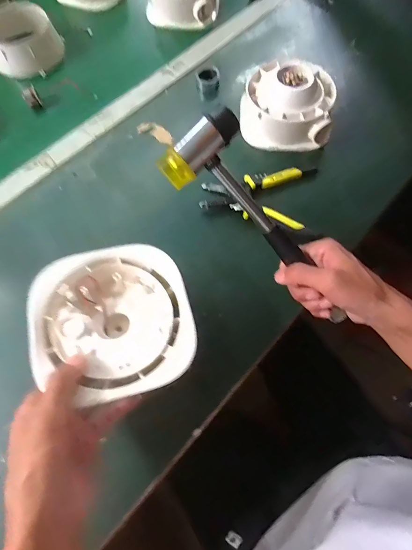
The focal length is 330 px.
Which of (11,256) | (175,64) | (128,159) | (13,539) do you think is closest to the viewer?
(13,539)

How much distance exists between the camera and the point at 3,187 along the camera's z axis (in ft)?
1.548

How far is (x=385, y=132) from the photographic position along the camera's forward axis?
0.635 metres

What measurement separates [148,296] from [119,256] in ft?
0.162

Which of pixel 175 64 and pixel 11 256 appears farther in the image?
pixel 175 64

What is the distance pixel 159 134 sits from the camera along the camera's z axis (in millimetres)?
508

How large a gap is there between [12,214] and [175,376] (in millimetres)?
341

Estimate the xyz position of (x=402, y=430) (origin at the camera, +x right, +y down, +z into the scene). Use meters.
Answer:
(0.343, 0.272, 0.570)

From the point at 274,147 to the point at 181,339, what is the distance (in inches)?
13.33

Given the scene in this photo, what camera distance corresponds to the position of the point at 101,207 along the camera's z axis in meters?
0.466

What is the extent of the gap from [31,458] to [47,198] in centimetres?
35.0

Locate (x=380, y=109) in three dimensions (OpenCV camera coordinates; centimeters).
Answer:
(33.0, -31.3, 61.9)

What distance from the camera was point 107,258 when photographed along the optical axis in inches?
12.69

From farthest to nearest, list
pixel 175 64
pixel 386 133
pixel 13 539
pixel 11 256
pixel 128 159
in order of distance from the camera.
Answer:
pixel 386 133, pixel 175 64, pixel 128 159, pixel 11 256, pixel 13 539

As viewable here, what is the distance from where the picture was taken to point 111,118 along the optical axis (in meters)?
0.517

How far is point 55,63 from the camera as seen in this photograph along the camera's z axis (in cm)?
57.5

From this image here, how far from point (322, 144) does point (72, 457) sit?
0.489 meters

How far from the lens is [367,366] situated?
23.75 inches

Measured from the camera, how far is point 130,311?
1.073ft

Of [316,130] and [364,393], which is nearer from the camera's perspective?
[316,130]

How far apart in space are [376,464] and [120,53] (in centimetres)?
80.0

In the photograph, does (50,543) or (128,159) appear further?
(128,159)

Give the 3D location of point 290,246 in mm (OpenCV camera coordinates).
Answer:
(86, -29, 331)
